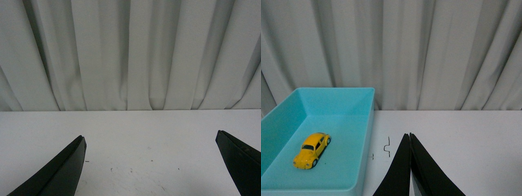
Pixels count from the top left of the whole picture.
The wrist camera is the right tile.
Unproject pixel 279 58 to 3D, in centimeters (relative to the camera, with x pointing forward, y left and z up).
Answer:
(45.8, 31.8, 12.0)

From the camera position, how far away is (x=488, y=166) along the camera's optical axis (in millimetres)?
392

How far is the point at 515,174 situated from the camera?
0.373 metres

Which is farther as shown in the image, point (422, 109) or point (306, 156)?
point (422, 109)

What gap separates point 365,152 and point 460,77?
0.355 meters

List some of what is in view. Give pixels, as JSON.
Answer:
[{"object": "open turquoise plastic bin", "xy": [368, 134]}]

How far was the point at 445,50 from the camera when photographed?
438mm

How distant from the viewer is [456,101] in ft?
1.815

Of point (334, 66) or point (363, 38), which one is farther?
point (334, 66)

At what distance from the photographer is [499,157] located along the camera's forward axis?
413 millimetres

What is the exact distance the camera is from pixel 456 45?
0.432 metres

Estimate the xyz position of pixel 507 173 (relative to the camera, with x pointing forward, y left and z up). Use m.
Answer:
(0.375, -0.271, -0.170)

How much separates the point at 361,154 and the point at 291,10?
377mm

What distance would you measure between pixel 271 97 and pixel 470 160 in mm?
635

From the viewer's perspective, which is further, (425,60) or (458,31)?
(425,60)

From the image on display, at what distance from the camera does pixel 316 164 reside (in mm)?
374

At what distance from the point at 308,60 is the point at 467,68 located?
0.462m

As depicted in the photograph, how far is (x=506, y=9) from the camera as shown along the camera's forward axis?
15.13 inches
